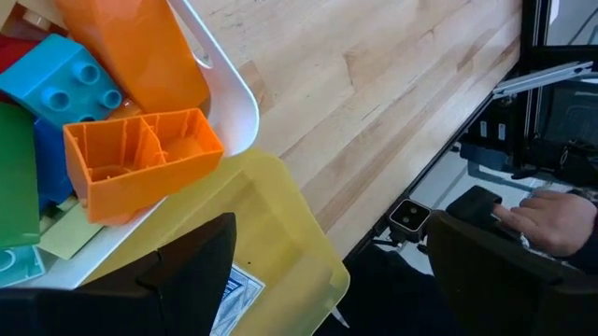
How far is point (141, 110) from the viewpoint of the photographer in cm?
15.4

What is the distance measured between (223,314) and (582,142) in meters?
0.791

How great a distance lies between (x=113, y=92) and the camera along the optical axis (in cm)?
14.3

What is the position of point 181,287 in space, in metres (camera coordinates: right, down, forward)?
(-0.027, 0.026, 0.068)

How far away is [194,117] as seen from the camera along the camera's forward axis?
169 mm

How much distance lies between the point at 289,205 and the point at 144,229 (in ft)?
0.474

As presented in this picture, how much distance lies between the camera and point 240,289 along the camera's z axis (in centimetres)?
27.2

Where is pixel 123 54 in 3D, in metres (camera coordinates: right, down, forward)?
(-0.079, -0.052, 0.134)

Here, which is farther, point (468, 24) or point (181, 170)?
point (468, 24)

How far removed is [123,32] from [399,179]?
0.377m

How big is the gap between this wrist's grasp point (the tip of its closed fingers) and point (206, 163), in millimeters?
82

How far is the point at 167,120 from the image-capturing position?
0.520 ft

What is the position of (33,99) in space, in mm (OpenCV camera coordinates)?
(-107, -28, 119)

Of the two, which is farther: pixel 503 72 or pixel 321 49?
pixel 503 72

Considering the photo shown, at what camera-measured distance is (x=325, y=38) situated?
0.279 metres

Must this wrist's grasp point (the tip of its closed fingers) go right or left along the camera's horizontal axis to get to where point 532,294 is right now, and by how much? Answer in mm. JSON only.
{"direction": "right", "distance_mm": 37}

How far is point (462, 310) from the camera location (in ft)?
0.274

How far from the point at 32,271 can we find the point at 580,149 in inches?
34.82

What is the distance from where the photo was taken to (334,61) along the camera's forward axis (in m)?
0.292

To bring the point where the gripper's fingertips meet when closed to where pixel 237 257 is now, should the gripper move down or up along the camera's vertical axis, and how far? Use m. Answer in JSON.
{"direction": "down", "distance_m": 0.061}

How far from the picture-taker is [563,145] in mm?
662

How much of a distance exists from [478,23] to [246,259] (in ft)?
1.538

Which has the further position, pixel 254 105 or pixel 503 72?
pixel 503 72

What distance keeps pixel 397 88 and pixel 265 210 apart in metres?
0.218

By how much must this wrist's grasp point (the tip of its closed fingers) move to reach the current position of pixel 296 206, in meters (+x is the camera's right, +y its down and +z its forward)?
(-0.014, 0.010, 0.132)

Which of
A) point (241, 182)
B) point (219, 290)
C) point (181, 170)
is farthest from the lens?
point (241, 182)

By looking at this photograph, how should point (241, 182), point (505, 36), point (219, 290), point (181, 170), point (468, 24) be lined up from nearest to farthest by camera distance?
point (219, 290), point (181, 170), point (241, 182), point (468, 24), point (505, 36)
